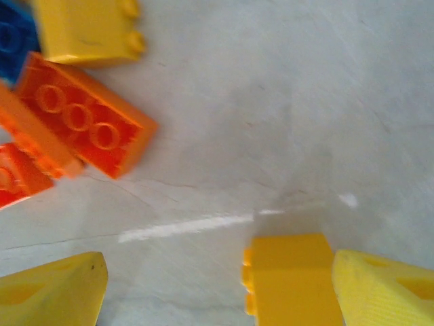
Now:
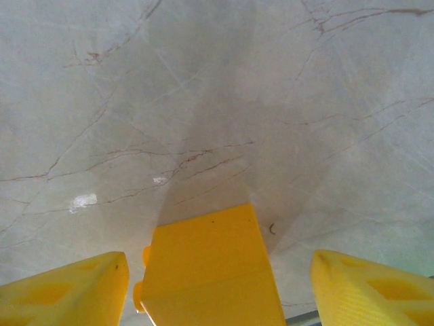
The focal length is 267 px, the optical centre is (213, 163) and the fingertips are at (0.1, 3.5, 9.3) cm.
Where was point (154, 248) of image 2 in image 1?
[256, 249]
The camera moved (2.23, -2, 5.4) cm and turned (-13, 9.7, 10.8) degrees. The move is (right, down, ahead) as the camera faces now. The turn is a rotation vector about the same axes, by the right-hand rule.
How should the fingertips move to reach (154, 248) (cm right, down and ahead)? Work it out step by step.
Match in image 1: (256, 249)
Lens distortion: small
Corrected for the turn = (256, 249) rotated by (13, -9.7, -10.8) degrees = (219, 180)
Shift in y = 180 - 248 = -68 px
Pixels from centre = 180 - 163 = 17 px
Depth = (focal length × move down - pixels from centre × move ahead) / shift = (267 × (-2) - 17 × 5.4) / (-68) = (-534 - 91.8) / (-68) = -625.8 / (-68) = 9.2 cm
Right of the camera = (x - centre x) × depth / focal length = (154 - 213) × 9.2 / 267 = -2.0 cm
Down from the camera = (y - centre y) × depth / focal length = (248 - 163) × 9.2 / 267 = 2.9 cm
Offset = (right, down, depth) - fingertips = (-2.0, 2.9, 9.2) - (0.1, 3.5, 9.3) = (-2.1, -0.6, -0.1) cm
Is that point where the fingertips would close? maybe
